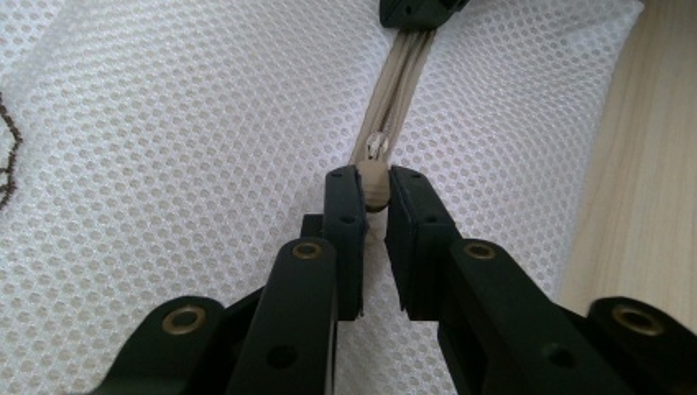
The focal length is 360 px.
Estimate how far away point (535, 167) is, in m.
0.136
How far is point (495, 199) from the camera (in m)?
0.131
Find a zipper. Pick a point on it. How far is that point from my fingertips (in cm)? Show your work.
Where the fingertips would meet: pixel (380, 204), depth ≈ 11.2 cm
Zipper: pixel (395, 86), depth ≈ 13.5 cm
Ahead = object depth − fingertip depth = 13.5 − 11.2 = 2.3 cm
Right of the fingertips ≈ 0.8 cm
Down from the fingertips ≈ -4.4 cm
Total distance = √(ahead² + right² + down²) = √(2.3² + 0.8² + (-4.4)²) = 5.0 cm
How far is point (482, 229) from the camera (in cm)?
12.8
